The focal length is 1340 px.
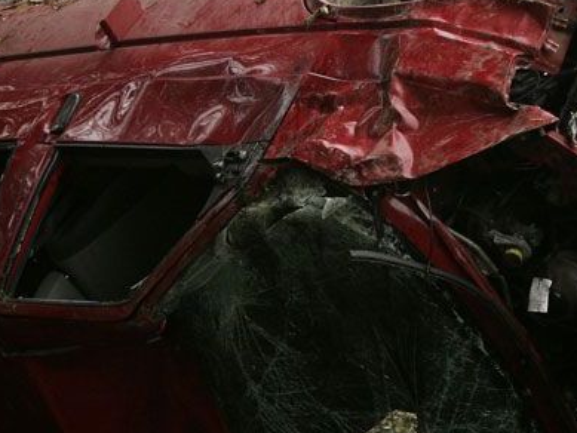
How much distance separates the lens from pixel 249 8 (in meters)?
4.13

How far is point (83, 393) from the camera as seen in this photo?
12.7 feet

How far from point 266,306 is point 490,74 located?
2.94ft

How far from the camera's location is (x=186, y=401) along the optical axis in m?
3.83

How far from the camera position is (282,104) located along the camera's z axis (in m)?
3.62

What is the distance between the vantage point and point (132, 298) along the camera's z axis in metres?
3.57

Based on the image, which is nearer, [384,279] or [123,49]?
[384,279]

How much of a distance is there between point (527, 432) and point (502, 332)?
407 millimetres

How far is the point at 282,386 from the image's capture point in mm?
3847

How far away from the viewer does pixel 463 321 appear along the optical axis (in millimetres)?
3584

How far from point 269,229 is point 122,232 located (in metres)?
0.71

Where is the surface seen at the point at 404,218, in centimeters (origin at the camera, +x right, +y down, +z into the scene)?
(29, 1, 339)

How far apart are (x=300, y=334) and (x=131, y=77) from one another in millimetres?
955

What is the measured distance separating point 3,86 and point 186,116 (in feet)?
3.28

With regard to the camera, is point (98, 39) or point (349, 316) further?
point (98, 39)

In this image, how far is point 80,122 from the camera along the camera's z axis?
4059 mm

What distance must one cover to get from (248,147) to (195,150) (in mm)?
206

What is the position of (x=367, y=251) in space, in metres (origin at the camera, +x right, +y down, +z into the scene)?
(0.20, 0.09, 3.45)

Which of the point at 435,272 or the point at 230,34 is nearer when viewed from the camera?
the point at 435,272

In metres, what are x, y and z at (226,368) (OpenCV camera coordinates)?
(-0.18, 0.43, 3.78)

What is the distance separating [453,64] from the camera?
3.51m
